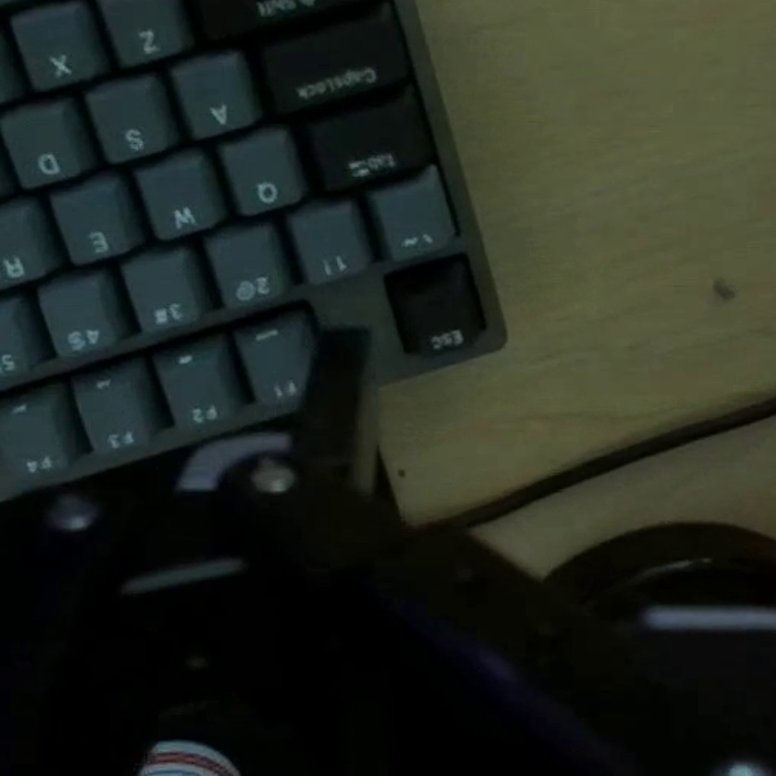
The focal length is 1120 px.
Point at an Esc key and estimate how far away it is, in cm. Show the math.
Position in the image: (434, 302)
Edges: (425, 266), (449, 355)
Size in pixels = √((449 − 425)² + (355 − 266)²) = 92 px
Actual size ≈ 2.2 cm
Distance = focal length × actual size / size in pixels = 1120 × 2.2 / 92 = 26.8 cm
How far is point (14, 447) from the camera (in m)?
0.255
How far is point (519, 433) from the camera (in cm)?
31.8
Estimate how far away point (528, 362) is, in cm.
31.2
